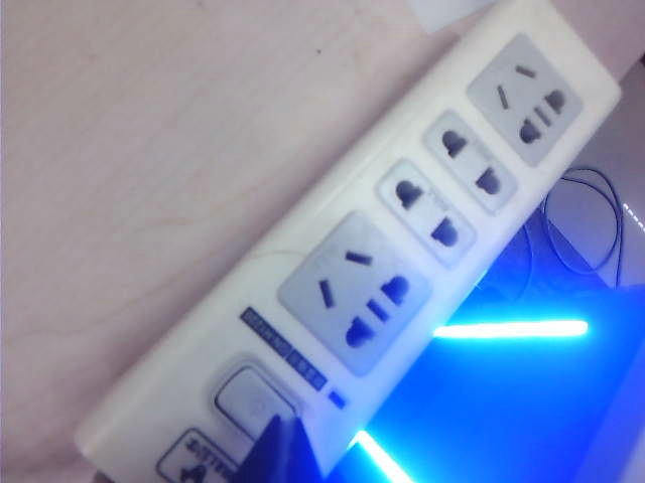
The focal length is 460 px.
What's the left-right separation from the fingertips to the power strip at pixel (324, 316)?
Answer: right by 0.7 cm
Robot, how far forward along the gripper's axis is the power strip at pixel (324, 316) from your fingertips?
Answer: 3.3 cm
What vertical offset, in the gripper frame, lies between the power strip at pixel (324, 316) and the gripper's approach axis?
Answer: up by 0.2 cm
